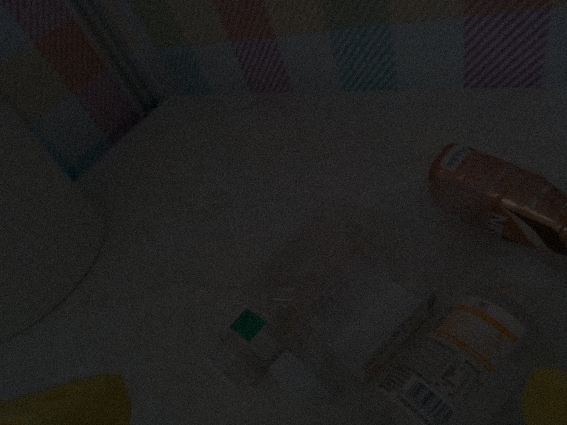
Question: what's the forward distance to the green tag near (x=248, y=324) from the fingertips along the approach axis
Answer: Along where the gripper points, the separation between its tips and the green tag near (x=248, y=324) is 16.3 cm.

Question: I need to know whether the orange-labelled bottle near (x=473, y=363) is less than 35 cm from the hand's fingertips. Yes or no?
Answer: yes

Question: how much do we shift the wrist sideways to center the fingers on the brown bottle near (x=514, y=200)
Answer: Compared with the fingertips, the brown bottle near (x=514, y=200) sits off to the side by 14.1 cm to the right.

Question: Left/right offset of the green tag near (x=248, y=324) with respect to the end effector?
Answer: The left-right offset of the green tag near (x=248, y=324) with respect to the end effector is 5.3 cm to the left.

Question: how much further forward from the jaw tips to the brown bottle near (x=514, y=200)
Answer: The forward distance from the fingertips along the gripper's pointing direction to the brown bottle near (x=514, y=200) is 20.5 cm.

